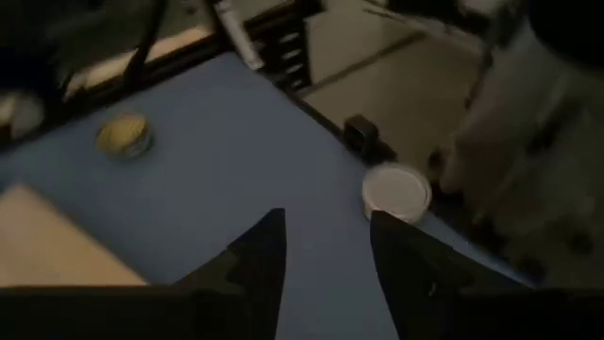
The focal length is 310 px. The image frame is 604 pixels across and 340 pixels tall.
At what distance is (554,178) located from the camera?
0.865 metres

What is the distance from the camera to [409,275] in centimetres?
7.7

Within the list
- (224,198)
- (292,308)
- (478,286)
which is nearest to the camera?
(478,286)

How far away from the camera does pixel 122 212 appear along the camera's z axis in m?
0.441

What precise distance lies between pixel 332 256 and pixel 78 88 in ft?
1.972

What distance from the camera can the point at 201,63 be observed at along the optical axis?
67.8 cm

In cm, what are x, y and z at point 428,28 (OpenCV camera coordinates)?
(88.4, -101.9, 214.5)

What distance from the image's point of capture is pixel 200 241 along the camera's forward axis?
1.312ft

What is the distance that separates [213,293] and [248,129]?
0.505m

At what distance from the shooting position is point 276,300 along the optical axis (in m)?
0.089

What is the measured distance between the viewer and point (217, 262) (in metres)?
0.067

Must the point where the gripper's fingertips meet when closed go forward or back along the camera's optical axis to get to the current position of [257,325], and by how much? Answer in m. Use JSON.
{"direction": "back", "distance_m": 0.043}

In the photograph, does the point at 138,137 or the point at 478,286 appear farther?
the point at 138,137

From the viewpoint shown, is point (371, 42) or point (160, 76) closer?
point (160, 76)

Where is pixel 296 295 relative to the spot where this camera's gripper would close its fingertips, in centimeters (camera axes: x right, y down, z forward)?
(-1.8, 11.9, 23.6)

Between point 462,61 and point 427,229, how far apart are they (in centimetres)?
204.0

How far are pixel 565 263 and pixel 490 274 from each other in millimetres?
1458

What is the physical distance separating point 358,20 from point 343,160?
2.403 metres

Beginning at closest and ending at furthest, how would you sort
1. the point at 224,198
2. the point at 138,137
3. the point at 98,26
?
the point at 224,198, the point at 138,137, the point at 98,26

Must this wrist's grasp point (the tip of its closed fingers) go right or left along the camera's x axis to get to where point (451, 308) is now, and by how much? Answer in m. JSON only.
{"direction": "right", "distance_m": 0.019}

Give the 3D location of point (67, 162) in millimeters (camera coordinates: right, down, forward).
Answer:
(-403, -17, 515)

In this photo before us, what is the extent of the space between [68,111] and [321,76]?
65.02 inches

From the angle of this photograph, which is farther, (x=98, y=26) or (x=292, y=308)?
(x=98, y=26)

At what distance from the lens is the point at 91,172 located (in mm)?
496

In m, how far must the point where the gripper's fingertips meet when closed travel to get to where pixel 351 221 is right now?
0.297

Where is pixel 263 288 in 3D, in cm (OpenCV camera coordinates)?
(-0.9, 2.7, 7.1)

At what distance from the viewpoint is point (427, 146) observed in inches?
62.34
